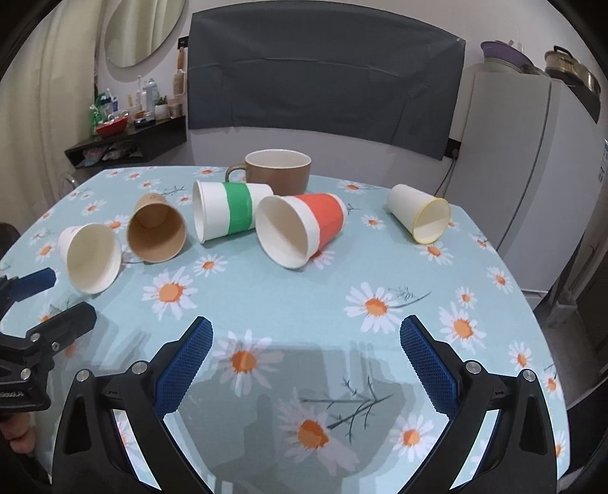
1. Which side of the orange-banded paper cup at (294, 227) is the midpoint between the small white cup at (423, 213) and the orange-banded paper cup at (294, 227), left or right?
right
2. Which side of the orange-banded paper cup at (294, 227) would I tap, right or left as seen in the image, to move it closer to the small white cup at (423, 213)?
left
